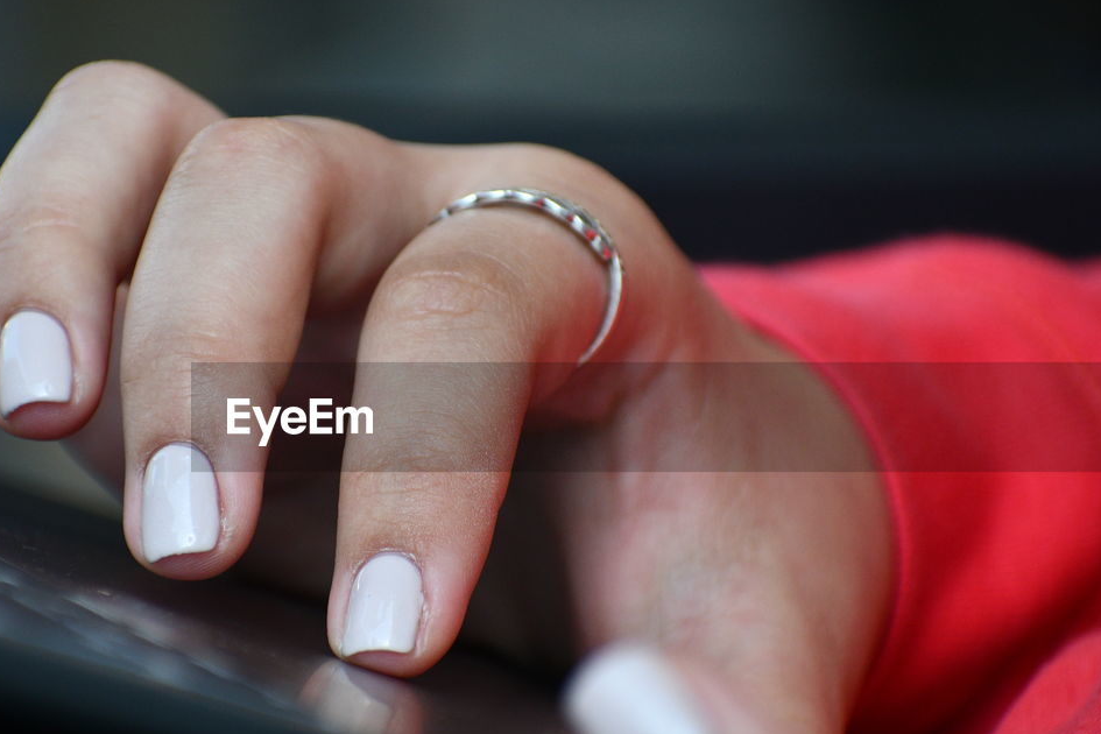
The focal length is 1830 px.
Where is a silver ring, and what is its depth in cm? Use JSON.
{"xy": [574, 226], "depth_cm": 16.9}
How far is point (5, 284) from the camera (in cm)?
15.7
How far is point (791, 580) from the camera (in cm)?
16.8
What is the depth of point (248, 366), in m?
0.15
